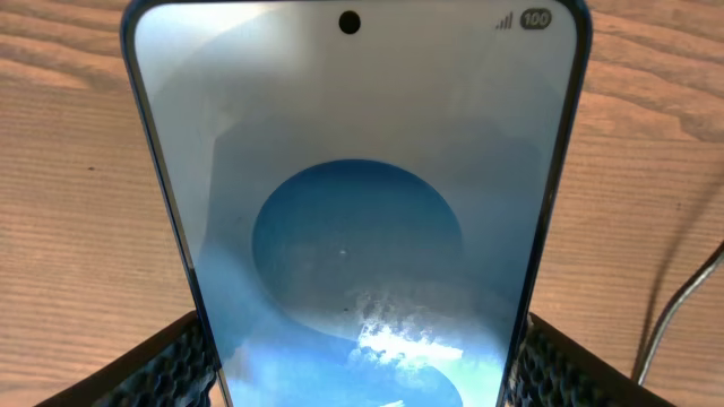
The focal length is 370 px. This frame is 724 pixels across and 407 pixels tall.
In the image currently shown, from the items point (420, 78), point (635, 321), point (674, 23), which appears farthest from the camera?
point (635, 321)

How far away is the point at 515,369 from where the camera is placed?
9.1 centimetres

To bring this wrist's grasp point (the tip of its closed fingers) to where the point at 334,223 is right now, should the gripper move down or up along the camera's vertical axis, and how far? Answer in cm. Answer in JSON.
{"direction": "up", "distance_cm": 3.0}

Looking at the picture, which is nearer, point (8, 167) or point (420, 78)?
point (420, 78)

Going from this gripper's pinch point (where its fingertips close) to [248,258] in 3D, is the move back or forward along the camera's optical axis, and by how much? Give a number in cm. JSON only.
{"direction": "back", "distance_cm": 1.8}

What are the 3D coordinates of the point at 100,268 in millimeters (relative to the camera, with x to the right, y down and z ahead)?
(-150, 36, 206)

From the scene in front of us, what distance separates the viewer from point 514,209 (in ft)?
0.233

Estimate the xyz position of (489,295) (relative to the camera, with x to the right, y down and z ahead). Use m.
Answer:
(0.027, 0.020, 0.079)

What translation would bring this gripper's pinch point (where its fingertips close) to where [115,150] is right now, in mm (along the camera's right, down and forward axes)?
(-127, -61, 92)

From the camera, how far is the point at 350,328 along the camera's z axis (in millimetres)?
84

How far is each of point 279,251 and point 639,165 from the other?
0.669 ft

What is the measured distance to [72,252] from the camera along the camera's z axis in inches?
8.00

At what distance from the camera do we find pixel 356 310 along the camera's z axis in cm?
8.2

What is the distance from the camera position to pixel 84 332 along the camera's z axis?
0.718 ft

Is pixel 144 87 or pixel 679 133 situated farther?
pixel 679 133

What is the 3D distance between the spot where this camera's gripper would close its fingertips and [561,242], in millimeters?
158

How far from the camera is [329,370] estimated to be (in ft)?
0.293

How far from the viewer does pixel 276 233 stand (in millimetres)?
74

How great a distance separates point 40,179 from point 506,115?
0.233 m

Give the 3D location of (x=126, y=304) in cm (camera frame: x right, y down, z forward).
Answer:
(-14.0, 5.9, 21.4)

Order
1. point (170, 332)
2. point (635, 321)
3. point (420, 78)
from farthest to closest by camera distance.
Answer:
point (635, 321) → point (170, 332) → point (420, 78)

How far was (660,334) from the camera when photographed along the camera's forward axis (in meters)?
0.223

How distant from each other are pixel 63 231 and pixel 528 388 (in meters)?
0.235

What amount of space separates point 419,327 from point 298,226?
36 mm

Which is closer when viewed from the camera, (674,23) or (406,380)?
(406,380)

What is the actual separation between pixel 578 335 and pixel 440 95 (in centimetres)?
22.4

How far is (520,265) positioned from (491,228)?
0.011 meters
